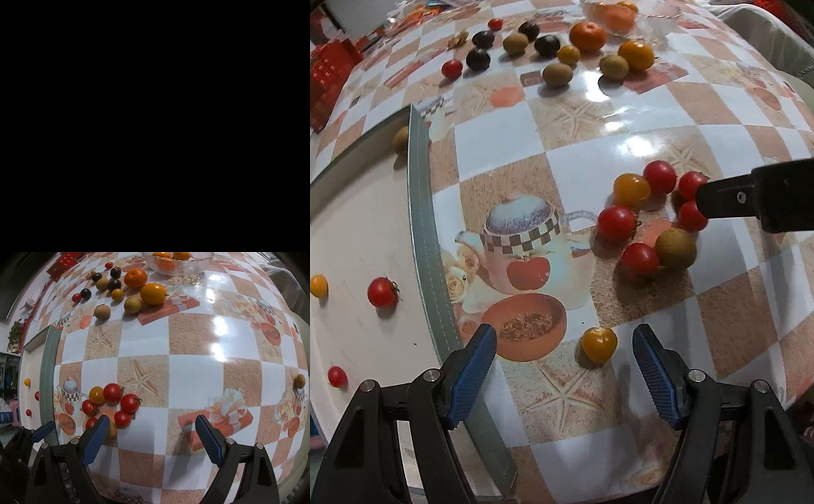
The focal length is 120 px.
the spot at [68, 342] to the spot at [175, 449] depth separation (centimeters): 5
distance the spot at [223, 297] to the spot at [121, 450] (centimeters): 28
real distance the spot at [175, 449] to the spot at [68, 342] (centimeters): 25
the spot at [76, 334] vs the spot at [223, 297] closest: spot at [223, 297]
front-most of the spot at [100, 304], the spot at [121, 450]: spot at [121, 450]
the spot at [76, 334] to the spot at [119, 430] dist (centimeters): 18
